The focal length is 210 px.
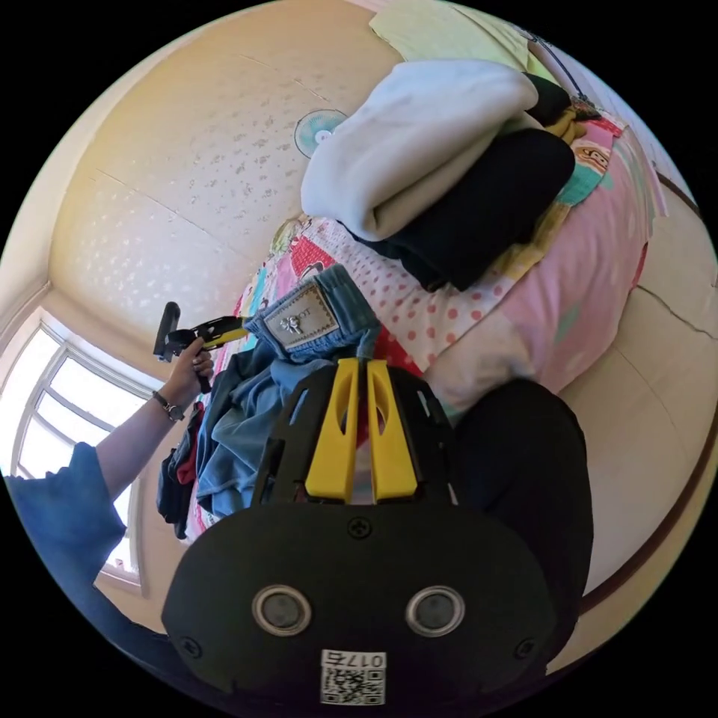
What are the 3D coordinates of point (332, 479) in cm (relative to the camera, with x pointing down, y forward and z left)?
(3.7, 6.2, 0.8)

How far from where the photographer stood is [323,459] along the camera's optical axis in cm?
6.7

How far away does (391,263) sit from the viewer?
219mm

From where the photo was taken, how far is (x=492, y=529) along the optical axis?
4.0cm

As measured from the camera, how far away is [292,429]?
77 millimetres

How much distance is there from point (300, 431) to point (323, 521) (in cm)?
3.7

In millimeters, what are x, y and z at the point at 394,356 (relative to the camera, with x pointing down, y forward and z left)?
(-8, 167, -29)

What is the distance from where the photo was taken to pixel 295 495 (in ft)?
0.187

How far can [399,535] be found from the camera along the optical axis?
1.65 inches

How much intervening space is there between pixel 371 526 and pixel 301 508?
1.9 centimetres

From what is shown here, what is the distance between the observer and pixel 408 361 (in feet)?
0.518

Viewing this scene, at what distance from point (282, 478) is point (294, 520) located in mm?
18

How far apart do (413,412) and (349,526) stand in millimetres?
52

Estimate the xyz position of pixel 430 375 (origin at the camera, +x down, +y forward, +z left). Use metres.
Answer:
(0.006, 0.146, -0.053)

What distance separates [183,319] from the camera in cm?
132.3

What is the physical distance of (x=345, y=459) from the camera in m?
0.068

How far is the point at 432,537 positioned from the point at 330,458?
41 mm
